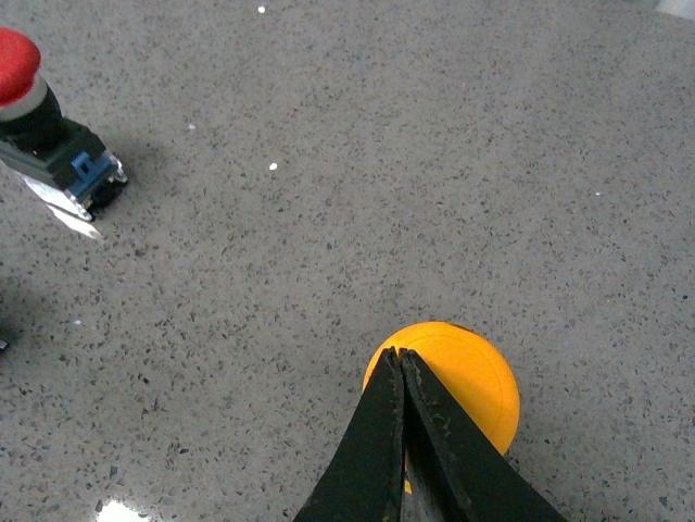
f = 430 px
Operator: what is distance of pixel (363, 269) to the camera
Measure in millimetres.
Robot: 205 millimetres
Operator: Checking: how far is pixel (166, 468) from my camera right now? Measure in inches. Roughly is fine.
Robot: 6 inches
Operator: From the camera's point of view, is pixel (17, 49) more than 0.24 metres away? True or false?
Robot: false
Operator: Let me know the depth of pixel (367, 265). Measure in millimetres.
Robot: 206 millimetres
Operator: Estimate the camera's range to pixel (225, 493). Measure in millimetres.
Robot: 160 millimetres
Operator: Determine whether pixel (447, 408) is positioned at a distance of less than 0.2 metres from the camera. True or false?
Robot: true
